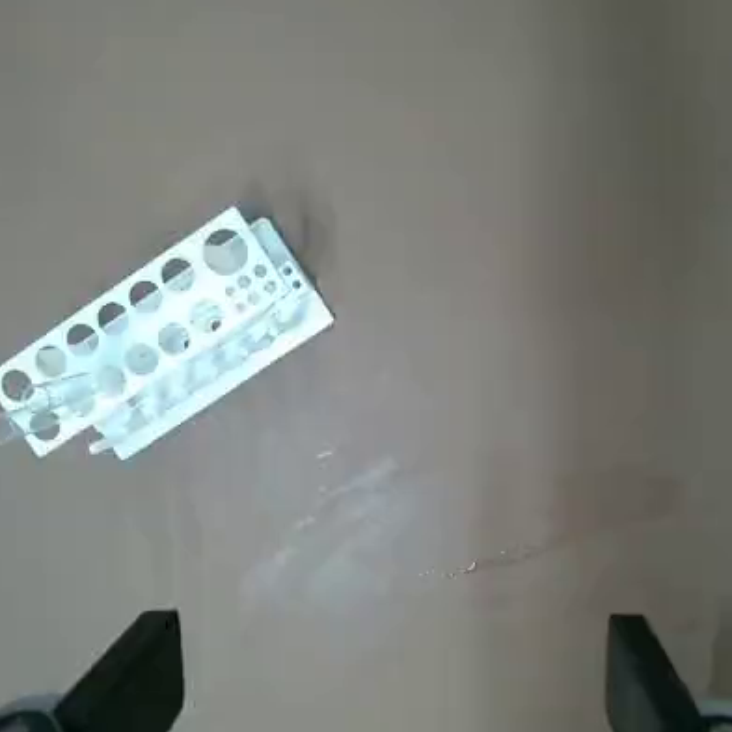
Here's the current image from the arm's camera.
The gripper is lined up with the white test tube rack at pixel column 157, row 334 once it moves 19 centimeters left and 5 centimeters up.
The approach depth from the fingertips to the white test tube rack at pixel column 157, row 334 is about 35 centimeters.
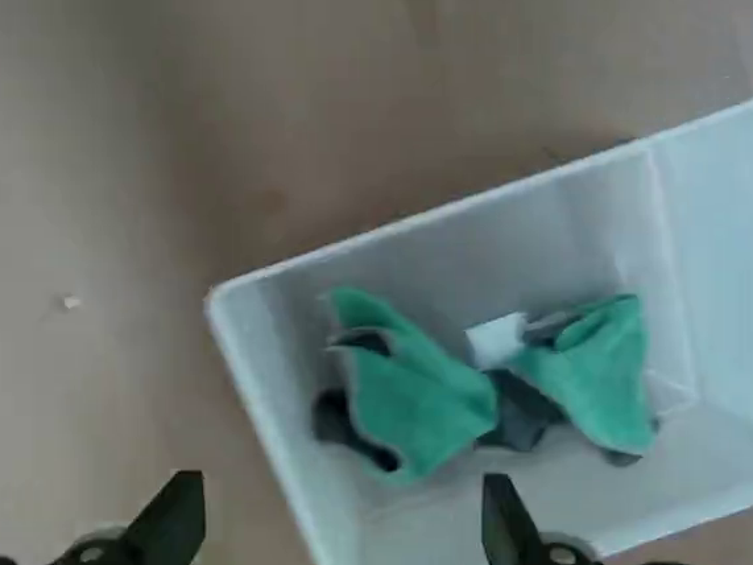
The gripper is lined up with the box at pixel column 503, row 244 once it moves 10 centimeters right and 8 centimeters up.
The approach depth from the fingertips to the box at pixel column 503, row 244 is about 22 centimeters.
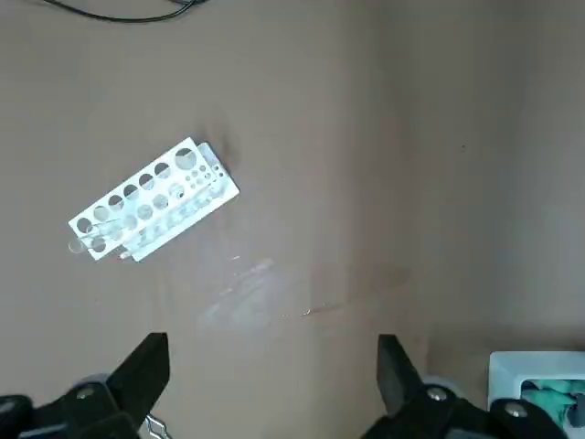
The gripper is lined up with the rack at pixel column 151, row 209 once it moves 20 centimeters left and 3 centimeters up.
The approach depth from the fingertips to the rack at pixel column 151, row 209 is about 35 centimeters.
